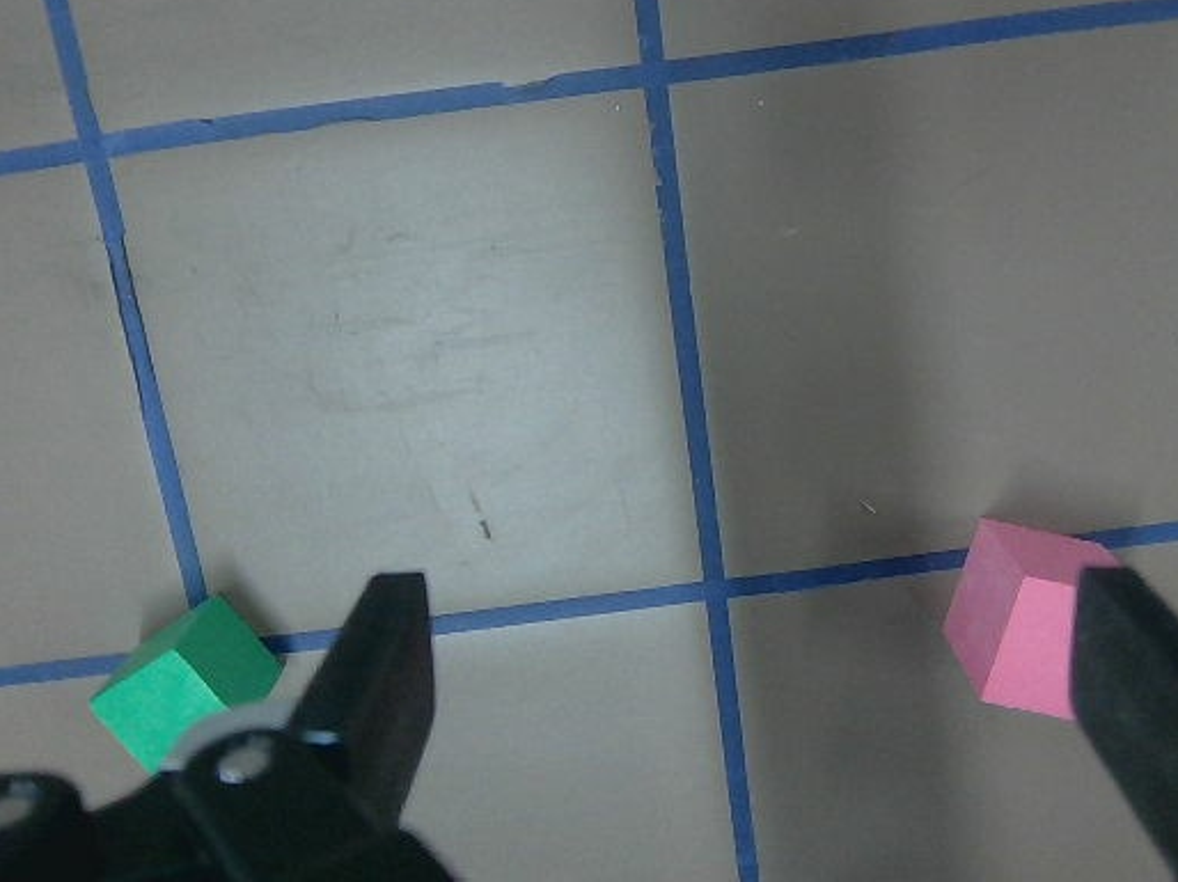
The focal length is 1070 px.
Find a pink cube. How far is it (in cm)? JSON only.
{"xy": [1009, 619], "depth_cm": 44.4}
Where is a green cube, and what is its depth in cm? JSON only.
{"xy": [205, 665], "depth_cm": 45.9}
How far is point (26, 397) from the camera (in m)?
0.47
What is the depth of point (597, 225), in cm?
46.2
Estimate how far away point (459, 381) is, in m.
0.48
